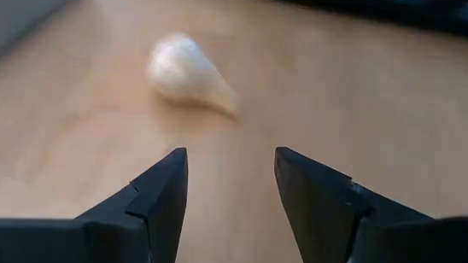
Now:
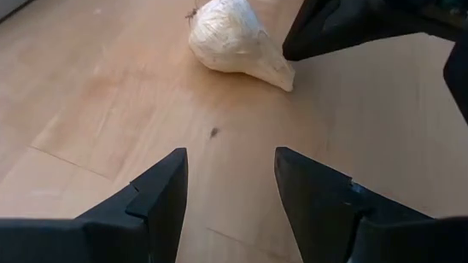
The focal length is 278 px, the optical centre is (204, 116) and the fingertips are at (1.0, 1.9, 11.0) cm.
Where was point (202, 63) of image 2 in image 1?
[161, 95]
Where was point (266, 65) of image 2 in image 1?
[212, 94]
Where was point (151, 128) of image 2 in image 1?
[117, 155]
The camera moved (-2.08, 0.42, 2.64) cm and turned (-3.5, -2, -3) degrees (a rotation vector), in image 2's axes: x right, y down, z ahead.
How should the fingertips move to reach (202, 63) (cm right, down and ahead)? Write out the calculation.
Match in image 1: (161, 95)
Lens distortion: small
Corrected for the turn = (161, 95) rotated by (3.5, 2, 3) degrees = (172, 76)
Parallax in x = 172 − 202 = -30 px
Pixels from centre = 172 − 204 = -32 px
Depth = (focal length × move right − pixels from centre × move ahead) ÷ parallax = (278 × (-2.08) − (-32) × 2.64) ÷ (-30) = (-578.24 − (-84.48)) ÷ (-30) = -493.76 ÷ (-30) = 16.5 cm
Right of the camera = (x − centre x) × depth ÷ focal length = (202 − 204) × 16.5 ÷ 278 = -0.1 cm
Down from the camera = (y − centre y) × depth ÷ focal length = (63 − 116) × 16.5 ÷ 278 = -3.1 cm
From the fingertips = (right, down, depth) − fingertips = (-0.1, -3.1, 16.5) − (1.0, 1.9, 11.0) = (-1.1, -5.0, 5.5) cm
Is that point where the fingertips would close? no
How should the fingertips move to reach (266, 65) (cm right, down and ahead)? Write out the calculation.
Match in image 1: (212, 94)
Lens distortion: small
Corrected for the turn = (212, 94) rotated by (3.5, 2, 3) degrees = (223, 77)
Parallax in x = 223 − 266 = -43 px
Pixels from centre = 223 − 204 = 19 px
Depth = (focal length × move right − pixels from centre × move ahead) ÷ parallax = (278 × (-2.08) − 19 × 2.64) ÷ (-43) = (-578.24 − 50.16) ÷ (-43) = -628.4 ÷ (-43) = 14.6 cm
Right of the camera = (x − centre x) × depth ÷ focal length = (266 − 204) × 14.6 ÷ 278 = 3.3 cm
Down from the camera = (y − centre y) × depth ÷ focal length = (65 − 116) × 14.6 ÷ 278 = -2.7 cm
From the fingertips = (right, down, depth) − fingertips = (3.3, -2.7, 14.6) − (1.0, 1.9, 11.0) = (2.3, -4.6, 3.6) cm
Is that point where the fingertips would close? no
